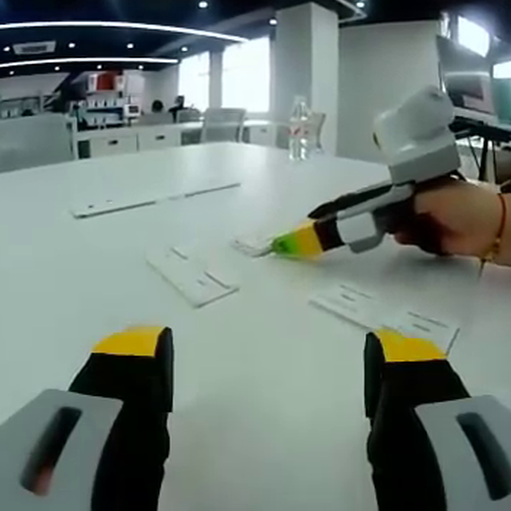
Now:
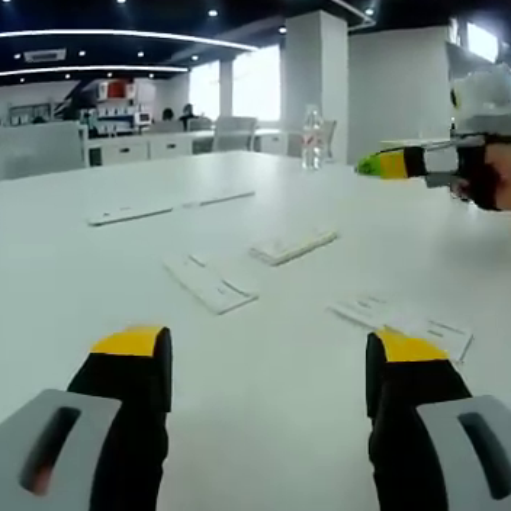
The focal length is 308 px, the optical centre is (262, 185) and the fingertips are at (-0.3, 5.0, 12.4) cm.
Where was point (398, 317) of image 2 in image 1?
[383, 311]
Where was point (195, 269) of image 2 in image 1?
[177, 261]
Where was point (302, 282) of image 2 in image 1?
[283, 274]
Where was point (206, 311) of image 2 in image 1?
[186, 303]
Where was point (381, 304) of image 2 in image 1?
[365, 297]
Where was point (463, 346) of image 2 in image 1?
[449, 339]
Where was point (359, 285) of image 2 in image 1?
[342, 277]
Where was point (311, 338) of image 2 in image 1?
[293, 331]
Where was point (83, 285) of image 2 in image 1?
[68, 278]
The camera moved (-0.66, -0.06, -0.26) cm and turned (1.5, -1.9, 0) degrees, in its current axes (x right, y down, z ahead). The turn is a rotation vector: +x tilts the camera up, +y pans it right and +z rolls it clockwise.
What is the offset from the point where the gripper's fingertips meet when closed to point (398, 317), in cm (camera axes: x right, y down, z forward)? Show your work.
Same point in image 1: (383, 311)
Lens distortion: too large to triangulate
Depth by eye ≈ 19.9 cm
Right of the camera ≈ 10.2 cm
Down from the camera ≈ 9.9 cm
Offset = (right, down, depth) − fingertips = (10.2, 9.9, 19.9) − (-0.3, 5.0, 12.4) = (10.5, 4.9, 7.5) cm
Between the fingers? no
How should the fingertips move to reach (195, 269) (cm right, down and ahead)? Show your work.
Same point in image 1: (177, 261)
Lens distortion: small
Without the rotation = (177, 261) rotated by (-1.5, 1.9, 0) degrees = (187, 269)
Parallax in x = 187 − 195 = -8 px, too small to triangulate
Depth by eye ≈ 28.3 cm
Right of the camera ≈ -6.5 cm
Down from the camera ≈ 8.0 cm
Offset = (right, down, depth) − fingertips = (-6.5, 8.0, 28.3) − (-0.3, 5.0, 12.4) = (-6.2, 3.0, 15.9) cm
Between the fingers? no
